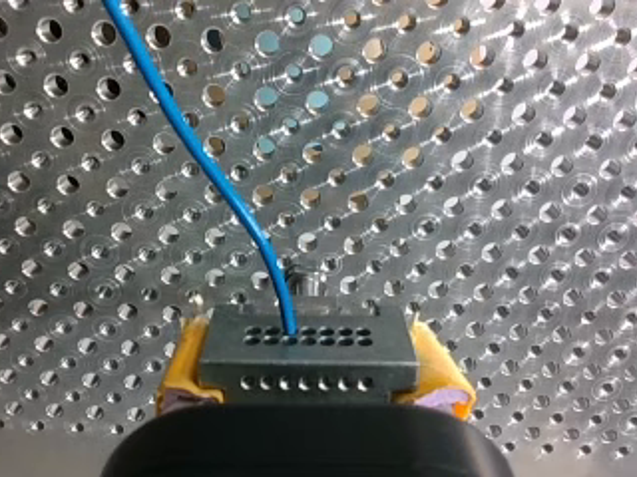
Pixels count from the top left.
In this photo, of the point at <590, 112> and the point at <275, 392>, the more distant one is the point at <590, 112>.
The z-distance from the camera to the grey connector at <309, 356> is 11.1 centimeters.
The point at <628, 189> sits 25.3 centimeters from the camera.
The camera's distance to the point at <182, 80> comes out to 23.0 centimeters.
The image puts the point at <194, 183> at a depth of 24.7 centimeters.
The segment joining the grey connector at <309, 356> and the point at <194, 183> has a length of 15.2 centimeters.
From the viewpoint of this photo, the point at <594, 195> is 25.4 centimeters away.
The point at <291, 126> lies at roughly 24.2 centimeters from the camera.
